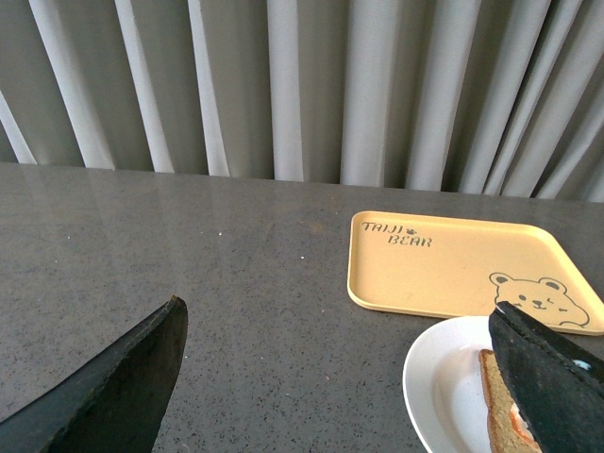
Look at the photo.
> Is the plate seen at (x=443, y=377) out past 30 in from the camera? Return a boolean.
false
> Which would the camera see as farther away: the spot at (x=507, y=423) or the spot at (x=413, y=210)?
the spot at (x=413, y=210)
> Estimate how far from the lens the spot at (x=458, y=413) is.
around 13.1 in
> How far from the camera would you say the spot at (x=452, y=214) is?
around 25.5 in
> Which of the two, the spot at (x=146, y=50) or the spot at (x=94, y=307), is further from the camera?
the spot at (x=146, y=50)
> How much distance separates the camera from the spot at (x=169, y=343)?
around 3.5 in
